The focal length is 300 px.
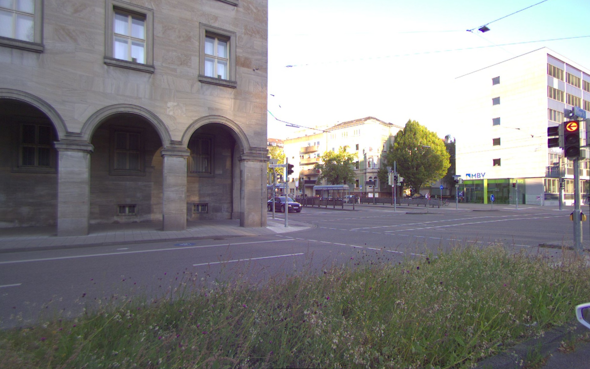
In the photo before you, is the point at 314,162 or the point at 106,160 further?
the point at 314,162

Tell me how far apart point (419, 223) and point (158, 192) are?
1401cm

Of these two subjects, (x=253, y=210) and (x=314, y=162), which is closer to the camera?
(x=253, y=210)

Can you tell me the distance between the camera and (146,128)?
15.7 metres

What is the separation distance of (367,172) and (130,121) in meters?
52.7

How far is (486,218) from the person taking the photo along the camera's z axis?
59.0 ft

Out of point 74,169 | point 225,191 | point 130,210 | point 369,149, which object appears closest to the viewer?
point 74,169

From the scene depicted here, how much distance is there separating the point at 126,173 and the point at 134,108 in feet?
13.9

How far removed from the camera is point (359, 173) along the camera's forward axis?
6491 cm

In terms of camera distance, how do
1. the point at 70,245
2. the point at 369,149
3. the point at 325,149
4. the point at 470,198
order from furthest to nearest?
the point at 325,149
the point at 369,149
the point at 470,198
the point at 70,245

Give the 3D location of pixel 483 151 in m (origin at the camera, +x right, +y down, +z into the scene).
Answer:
(32.33, -5.81, 52.43)

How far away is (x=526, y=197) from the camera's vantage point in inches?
1837

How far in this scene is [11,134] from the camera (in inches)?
515

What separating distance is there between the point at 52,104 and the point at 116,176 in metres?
4.66

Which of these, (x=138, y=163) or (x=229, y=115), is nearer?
(x=229, y=115)

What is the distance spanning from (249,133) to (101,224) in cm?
777

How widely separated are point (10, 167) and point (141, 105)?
6.40 meters

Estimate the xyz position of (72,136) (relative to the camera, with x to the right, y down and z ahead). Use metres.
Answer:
(-8.43, -1.79, 11.36)

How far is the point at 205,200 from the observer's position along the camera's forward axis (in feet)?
56.6

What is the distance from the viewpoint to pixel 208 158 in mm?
17506

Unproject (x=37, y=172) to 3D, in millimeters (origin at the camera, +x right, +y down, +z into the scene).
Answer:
(-11584, -626, 13522)

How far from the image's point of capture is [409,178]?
211ft

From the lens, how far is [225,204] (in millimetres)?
17721
